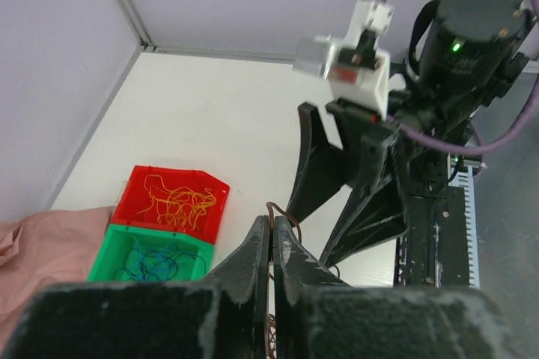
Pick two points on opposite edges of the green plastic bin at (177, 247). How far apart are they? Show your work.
True span ≈ 18.9 cm
Edges: (99, 252), (212, 252)
Span in pixels = 212 − 99 = 113 px
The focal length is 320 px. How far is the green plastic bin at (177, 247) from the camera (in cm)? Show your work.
Distance from the camera = focal length × true span / span in pixels = 320 × 18.9 / 113 = 53.5 cm
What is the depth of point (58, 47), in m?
0.680
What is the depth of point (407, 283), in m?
0.542
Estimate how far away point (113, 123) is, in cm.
77.9
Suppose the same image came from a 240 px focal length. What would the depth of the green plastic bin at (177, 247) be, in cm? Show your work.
Distance from the camera = focal length × true span / span in pixels = 240 × 18.9 / 113 = 40.1 cm
